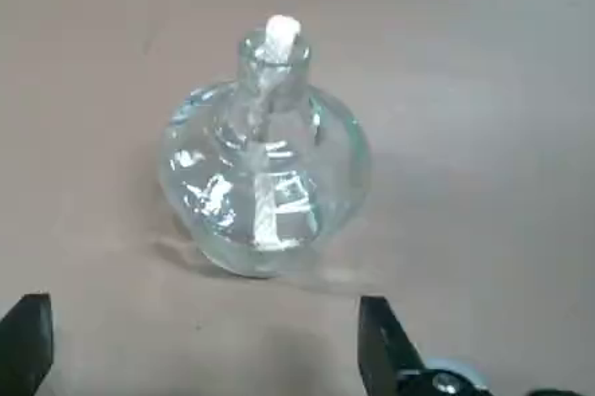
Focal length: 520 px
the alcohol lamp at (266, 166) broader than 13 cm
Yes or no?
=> no
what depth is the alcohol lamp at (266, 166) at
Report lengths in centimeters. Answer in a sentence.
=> The distance between the camera and the alcohol lamp at (266, 166) comes out to 18.6 cm.
